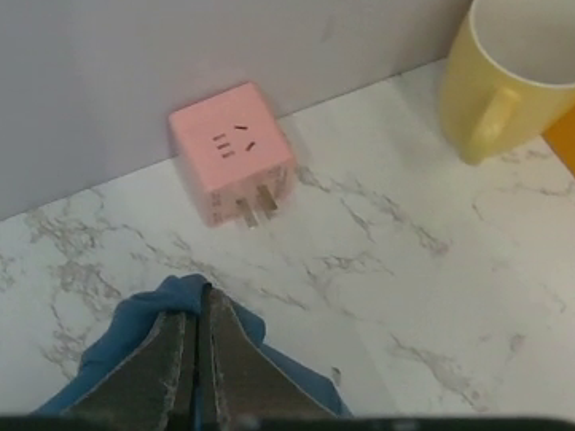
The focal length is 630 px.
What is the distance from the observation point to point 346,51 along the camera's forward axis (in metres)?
0.405

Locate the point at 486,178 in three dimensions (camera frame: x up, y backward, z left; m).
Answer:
(0.025, -0.439, -0.133)

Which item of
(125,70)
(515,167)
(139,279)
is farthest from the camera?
(515,167)

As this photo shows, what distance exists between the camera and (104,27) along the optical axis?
286 mm

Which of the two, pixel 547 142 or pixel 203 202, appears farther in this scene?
pixel 547 142

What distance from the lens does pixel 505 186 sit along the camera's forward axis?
0.438 meters

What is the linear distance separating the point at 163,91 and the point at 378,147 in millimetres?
162

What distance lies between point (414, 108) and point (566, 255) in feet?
0.454

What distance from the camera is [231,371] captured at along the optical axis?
93 millimetres

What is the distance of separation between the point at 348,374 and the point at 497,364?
0.296ft

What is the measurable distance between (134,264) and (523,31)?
0.921ft

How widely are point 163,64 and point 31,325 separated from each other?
7.28 inches

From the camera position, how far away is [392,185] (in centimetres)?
43.2

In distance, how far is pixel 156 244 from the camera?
404mm

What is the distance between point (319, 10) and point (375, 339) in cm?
19.8

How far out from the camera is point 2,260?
39.2 centimetres

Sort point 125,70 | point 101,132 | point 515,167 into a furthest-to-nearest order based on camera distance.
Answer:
point 515,167 → point 101,132 → point 125,70

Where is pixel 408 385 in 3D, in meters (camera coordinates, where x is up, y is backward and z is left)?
(-0.102, -0.383, -0.071)

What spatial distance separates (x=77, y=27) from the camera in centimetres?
27.8

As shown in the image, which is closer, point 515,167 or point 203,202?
point 203,202

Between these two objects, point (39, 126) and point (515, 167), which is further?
point (515, 167)

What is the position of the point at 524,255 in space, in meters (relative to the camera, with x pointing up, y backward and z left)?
(-0.026, -0.420, -0.151)

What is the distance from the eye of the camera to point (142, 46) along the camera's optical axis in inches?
12.27
